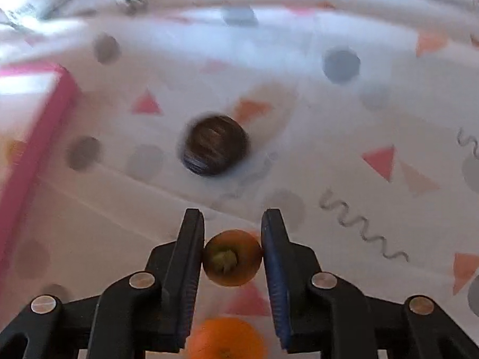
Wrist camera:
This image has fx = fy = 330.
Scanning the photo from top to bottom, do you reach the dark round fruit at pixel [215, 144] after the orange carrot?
No
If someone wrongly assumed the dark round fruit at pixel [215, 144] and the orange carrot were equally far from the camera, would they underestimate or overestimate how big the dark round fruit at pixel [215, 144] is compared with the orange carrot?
Underestimate
